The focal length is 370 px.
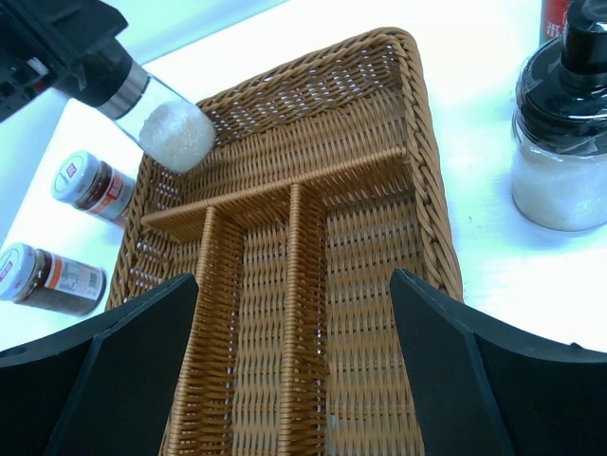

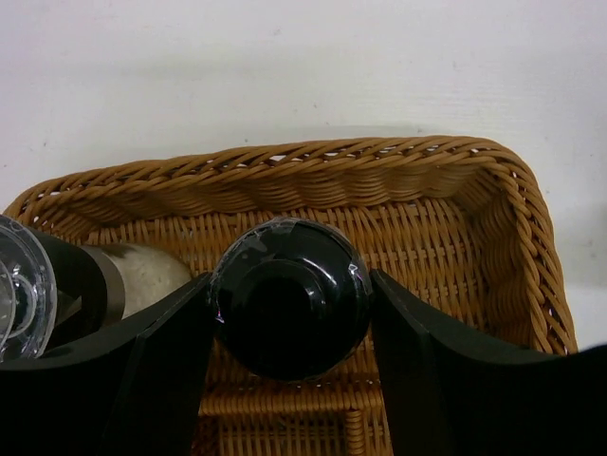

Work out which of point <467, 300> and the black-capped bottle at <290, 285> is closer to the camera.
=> the black-capped bottle at <290, 285>
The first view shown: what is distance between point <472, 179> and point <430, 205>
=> 7.9 cm
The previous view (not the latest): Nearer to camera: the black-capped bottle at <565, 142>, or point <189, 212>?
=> the black-capped bottle at <565, 142>
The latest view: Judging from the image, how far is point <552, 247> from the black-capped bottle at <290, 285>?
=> 14.1 cm
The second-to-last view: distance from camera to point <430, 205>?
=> 22.7 cm
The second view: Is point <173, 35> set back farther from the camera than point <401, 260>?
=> yes
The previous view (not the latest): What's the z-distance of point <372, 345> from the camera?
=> 26.0 cm
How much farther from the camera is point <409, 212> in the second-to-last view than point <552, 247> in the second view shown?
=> 10.9 cm
